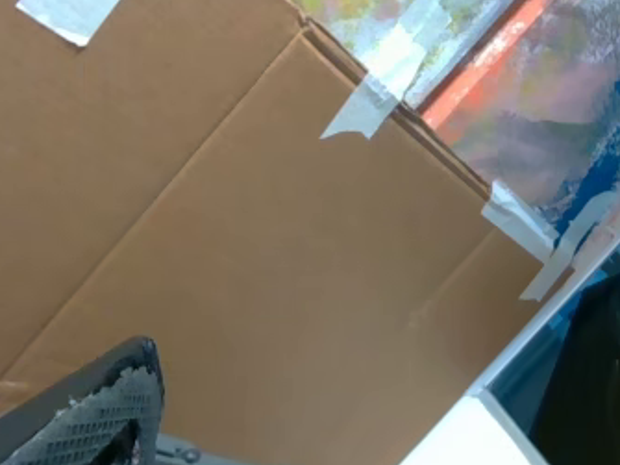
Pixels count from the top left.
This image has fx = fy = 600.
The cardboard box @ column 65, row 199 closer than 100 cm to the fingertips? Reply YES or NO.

YES

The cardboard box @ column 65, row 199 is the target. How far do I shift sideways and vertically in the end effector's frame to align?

left 24.6 cm, then down 15.9 cm

